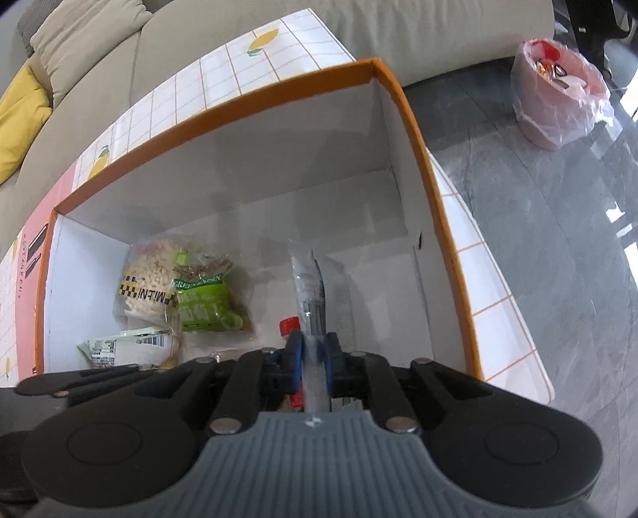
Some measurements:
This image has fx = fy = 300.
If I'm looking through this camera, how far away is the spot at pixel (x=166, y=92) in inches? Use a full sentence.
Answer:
Looking through the camera, the spot at pixel (x=166, y=92) is about 14.7 inches away.
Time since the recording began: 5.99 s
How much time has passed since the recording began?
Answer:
5.99 seconds have passed since the recording began.
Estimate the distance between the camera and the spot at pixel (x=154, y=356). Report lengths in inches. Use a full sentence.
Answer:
Relative to the camera, the spot at pixel (x=154, y=356) sits at a depth of 8.4 inches.
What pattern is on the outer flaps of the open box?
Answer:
Grid lines with yellow lemons
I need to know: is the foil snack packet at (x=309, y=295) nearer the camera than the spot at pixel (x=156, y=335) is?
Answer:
Yep
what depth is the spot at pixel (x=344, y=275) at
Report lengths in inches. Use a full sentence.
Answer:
The image puts the spot at pixel (x=344, y=275) at a depth of 8.7 inches.
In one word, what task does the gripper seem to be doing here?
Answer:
Packing
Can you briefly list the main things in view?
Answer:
Gripper, open box, snack packets, sofa, cushions, trash bin
